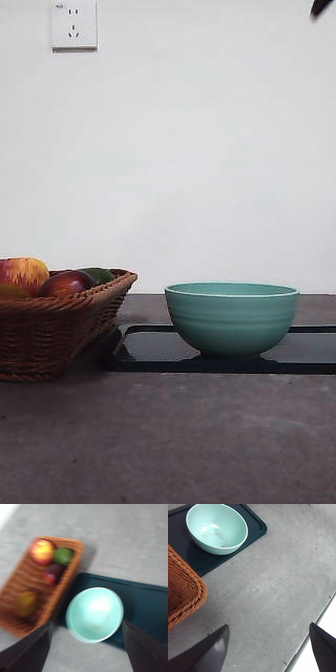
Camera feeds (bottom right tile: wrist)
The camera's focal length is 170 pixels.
What's the forward offset of the bowl @ x=216, y=527 from the fingertips along the tool axis? [cm] Reply in plain English. -> For the fingertips to be even with the bowl @ x=216, y=527, the arm must advance 31.7 cm.
Give me the side offset to the bowl @ x=216, y=527, measured from the fingertips. [cm] Reply in plain English. -> The arm's lateral step to align the jaws with the bowl @ x=216, y=527 is 12.6 cm left.
